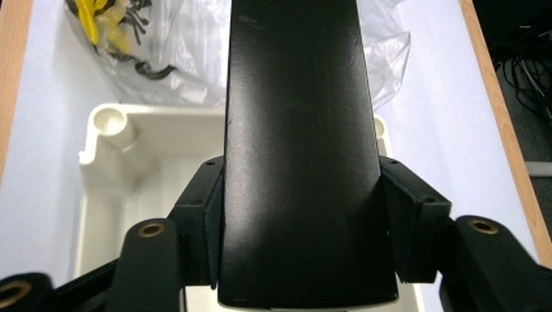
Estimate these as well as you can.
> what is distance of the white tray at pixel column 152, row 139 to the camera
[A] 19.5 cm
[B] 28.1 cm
[A] 19.5 cm
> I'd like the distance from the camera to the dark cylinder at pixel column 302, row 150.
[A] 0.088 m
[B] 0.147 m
[A] 0.088 m
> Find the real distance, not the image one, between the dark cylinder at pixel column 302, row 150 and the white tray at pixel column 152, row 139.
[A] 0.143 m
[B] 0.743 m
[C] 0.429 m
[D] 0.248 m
[A] 0.143 m
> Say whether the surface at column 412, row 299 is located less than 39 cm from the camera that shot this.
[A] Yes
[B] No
[A] Yes
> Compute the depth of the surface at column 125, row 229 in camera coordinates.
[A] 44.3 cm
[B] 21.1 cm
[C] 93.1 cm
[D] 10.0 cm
[B] 21.1 cm
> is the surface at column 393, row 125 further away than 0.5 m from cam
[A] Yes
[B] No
[B] No
